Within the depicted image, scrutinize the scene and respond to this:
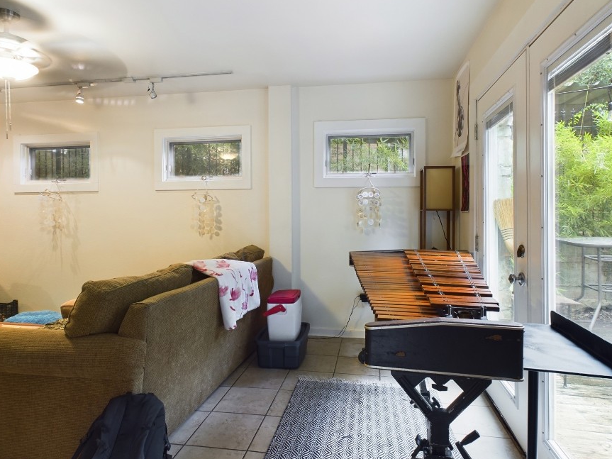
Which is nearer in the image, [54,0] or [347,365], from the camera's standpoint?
[54,0]

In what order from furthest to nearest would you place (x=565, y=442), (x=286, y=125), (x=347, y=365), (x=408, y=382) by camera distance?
(x=286, y=125), (x=347, y=365), (x=565, y=442), (x=408, y=382)

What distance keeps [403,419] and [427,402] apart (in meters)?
1.04

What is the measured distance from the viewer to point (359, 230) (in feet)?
10.9

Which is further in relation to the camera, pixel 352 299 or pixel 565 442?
pixel 352 299

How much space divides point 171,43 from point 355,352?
121 inches

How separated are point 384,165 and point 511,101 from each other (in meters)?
1.64

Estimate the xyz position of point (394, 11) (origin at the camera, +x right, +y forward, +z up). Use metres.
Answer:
(0.59, 2.06, 1.45)

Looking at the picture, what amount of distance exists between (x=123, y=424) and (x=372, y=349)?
119cm

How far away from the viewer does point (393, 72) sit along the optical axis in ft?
9.85

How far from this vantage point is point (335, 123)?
10.9 feet

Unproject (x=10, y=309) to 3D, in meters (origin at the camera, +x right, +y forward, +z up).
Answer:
(-3.42, 3.77, -0.92)

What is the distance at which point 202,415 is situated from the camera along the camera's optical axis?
2066mm

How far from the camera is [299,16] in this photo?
6.94ft

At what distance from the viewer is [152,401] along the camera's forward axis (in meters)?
1.44

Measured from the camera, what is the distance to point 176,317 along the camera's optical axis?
1.75m

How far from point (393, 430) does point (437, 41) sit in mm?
2757

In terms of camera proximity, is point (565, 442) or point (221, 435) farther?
point (221, 435)

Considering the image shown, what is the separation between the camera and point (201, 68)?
9.59ft

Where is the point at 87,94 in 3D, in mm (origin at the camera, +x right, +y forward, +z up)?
(-2461, 3569, 1525)

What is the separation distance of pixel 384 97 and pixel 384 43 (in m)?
0.80

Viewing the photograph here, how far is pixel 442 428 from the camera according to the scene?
1104mm

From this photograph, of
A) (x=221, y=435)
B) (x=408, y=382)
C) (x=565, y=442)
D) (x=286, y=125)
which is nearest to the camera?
(x=408, y=382)
